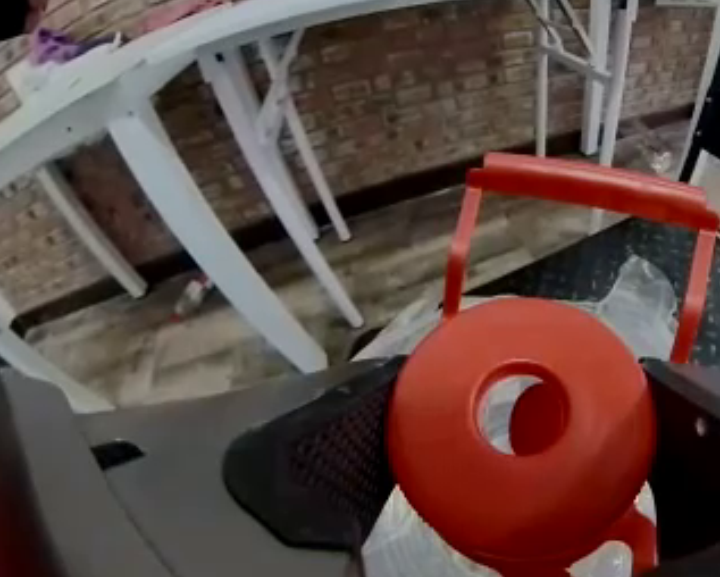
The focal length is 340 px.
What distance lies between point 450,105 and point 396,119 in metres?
0.182

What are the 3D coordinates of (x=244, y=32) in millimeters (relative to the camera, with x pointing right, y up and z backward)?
(-162, 277, -358)

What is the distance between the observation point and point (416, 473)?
7.6 cm

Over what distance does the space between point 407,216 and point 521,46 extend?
69.1 cm

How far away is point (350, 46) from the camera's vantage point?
0.843 metres

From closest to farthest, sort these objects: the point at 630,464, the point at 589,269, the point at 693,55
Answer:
the point at 630,464
the point at 589,269
the point at 693,55

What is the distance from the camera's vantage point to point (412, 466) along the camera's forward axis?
0.254ft

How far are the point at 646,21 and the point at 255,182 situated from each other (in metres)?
1.514

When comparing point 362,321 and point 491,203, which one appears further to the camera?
point 491,203

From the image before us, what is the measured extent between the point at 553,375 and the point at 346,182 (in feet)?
3.853

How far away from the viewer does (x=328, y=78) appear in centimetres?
91.3

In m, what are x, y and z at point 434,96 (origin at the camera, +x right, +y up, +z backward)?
(0.194, 0.586, -0.947)

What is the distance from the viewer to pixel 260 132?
2.018 ft

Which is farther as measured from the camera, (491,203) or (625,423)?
(491,203)

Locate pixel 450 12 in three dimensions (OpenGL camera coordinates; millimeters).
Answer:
(185, 759, -748)

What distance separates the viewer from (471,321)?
84 mm

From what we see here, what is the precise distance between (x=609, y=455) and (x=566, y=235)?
3.340 ft

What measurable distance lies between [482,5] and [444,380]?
106.9 cm

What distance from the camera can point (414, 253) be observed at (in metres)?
1.068

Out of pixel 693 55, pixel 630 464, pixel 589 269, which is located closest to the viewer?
pixel 630 464

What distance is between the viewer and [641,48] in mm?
750

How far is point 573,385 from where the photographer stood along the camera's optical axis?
0.066m

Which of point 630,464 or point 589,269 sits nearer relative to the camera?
point 630,464
